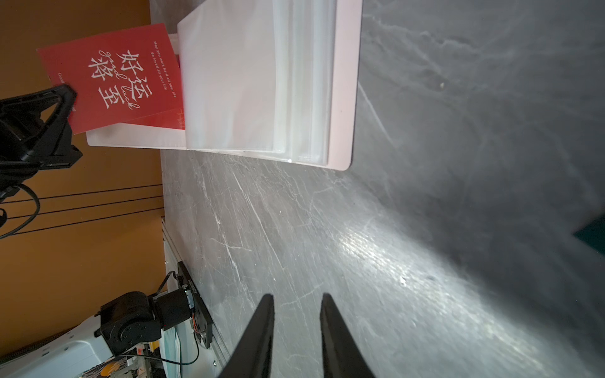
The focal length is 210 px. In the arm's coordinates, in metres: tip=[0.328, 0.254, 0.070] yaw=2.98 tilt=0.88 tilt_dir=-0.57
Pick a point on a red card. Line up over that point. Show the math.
Red card: pixel (120, 68)
Going straight down, the gripper lands at: (366, 261)
Error right in the picture ~ -0.289 m
Error up in the picture ~ 0.156 m
Picture right, in the arm's axes = (cos(yaw), sin(yaw)) = (cos(2.98), sin(2.98)) = (-0.987, 0.161)
Picture up, in the arm's axes = (-sin(yaw), cos(yaw)) = (-0.161, -0.987)
Move = error right * picture right + error up * picture up = -0.289 * (-0.987, 0.161) + 0.156 * (-0.161, -0.987) = (0.260, -0.201) m
Goal = tip + move = (0.328, 0.254) + (0.260, -0.201) = (0.588, 0.053) m
Distance to move = sqrt(0.260**2 + (-0.201)**2) = 0.329 m
Lined up to begin with (within 0.02 m)? 0.329 >= 0.02, so no
